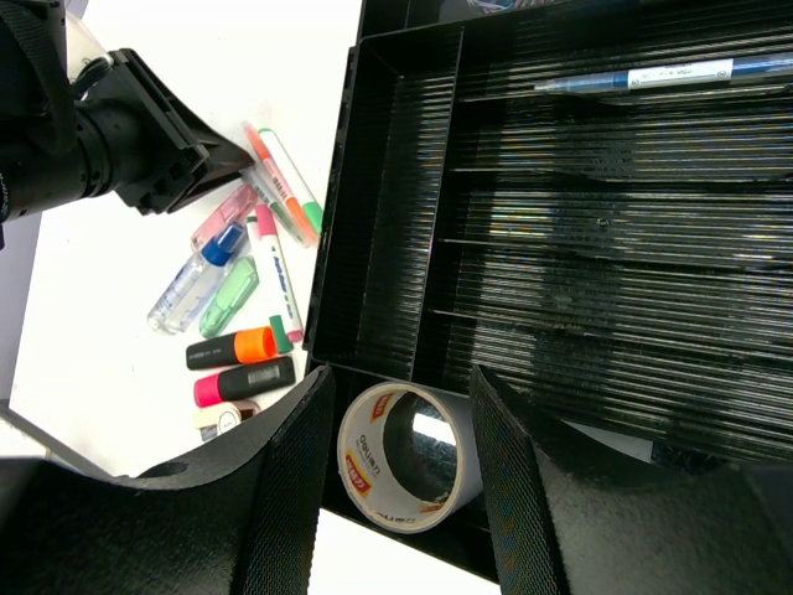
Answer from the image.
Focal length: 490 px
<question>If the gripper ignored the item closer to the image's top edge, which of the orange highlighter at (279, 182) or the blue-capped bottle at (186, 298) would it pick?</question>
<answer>The blue-capped bottle.</answer>
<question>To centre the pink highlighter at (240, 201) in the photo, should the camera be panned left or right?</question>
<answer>Left.</answer>
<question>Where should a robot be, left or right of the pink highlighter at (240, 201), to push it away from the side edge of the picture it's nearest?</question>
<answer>Left.</answer>
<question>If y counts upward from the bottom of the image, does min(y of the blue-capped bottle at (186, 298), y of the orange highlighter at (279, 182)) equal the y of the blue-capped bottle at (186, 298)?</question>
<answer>Yes.</answer>
